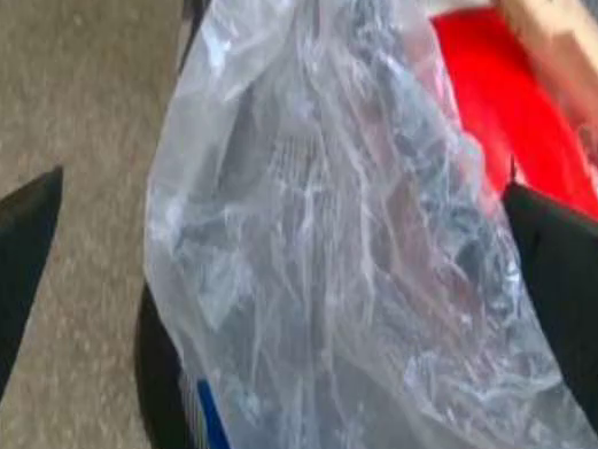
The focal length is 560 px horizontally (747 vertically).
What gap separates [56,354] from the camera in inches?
12.81

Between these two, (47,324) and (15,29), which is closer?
(47,324)

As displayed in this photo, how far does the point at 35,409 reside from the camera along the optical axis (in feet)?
1.014

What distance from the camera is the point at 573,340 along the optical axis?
10.6 cm

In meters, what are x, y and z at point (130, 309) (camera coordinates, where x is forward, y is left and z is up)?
(0.361, 0.111, -0.042)

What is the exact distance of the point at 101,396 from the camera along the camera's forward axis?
331 millimetres

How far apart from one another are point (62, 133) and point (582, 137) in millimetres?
320

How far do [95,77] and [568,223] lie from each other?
371 millimetres

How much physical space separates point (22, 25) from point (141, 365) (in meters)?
0.209

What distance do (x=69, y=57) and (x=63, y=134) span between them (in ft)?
0.174

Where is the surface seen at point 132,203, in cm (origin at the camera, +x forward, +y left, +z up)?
(38.9, 11.9, 1.1)

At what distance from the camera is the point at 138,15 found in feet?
1.479

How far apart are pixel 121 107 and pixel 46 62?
58 millimetres

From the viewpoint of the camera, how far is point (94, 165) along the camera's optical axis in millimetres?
382

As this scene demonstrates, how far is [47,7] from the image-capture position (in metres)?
0.407

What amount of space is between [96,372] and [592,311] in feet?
0.972

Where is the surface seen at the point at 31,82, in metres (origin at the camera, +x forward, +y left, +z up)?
(0.378, 0.190, 0.076)

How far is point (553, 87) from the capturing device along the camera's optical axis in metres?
0.178

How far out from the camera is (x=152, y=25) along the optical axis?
1.491 feet
